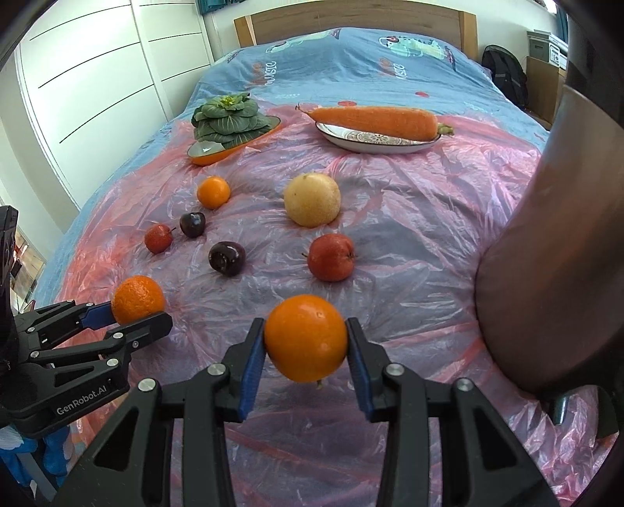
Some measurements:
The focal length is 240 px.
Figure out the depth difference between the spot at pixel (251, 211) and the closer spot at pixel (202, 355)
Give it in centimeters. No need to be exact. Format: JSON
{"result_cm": 9}

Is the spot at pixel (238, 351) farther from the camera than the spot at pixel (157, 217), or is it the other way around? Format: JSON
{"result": "spot at pixel (157, 217)"}

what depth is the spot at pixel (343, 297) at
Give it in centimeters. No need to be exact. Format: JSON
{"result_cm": 16}

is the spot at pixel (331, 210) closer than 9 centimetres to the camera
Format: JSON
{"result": false}

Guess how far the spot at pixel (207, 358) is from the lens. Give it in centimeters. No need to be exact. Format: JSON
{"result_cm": 14}

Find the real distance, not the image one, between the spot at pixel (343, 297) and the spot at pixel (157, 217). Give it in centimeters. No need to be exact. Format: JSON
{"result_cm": 24}

